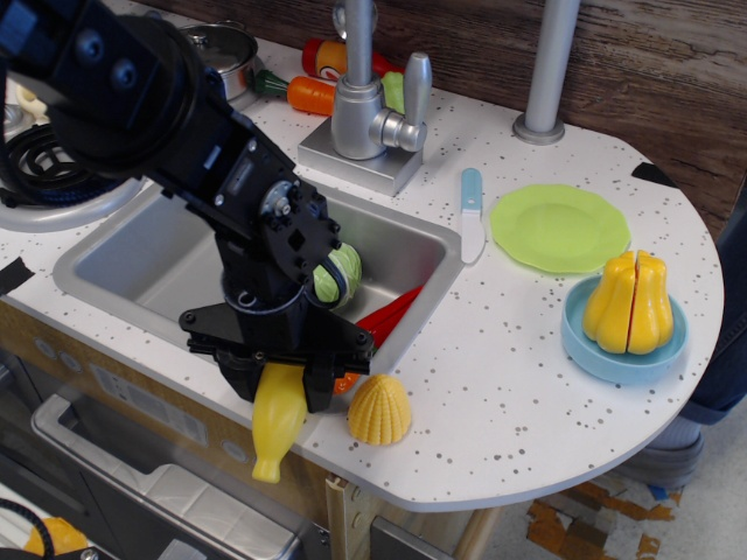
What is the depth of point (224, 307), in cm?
37.6
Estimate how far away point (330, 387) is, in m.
0.380
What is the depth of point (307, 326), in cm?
36.9
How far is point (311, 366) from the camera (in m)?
0.375
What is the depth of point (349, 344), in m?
0.362
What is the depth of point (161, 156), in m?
0.203
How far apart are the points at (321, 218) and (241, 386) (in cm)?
12.6
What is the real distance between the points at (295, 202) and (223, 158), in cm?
4.1
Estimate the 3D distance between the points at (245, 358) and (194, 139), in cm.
18.1
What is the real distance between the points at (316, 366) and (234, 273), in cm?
7.8
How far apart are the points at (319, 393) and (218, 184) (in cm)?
17.3
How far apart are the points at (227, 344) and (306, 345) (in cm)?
4.6
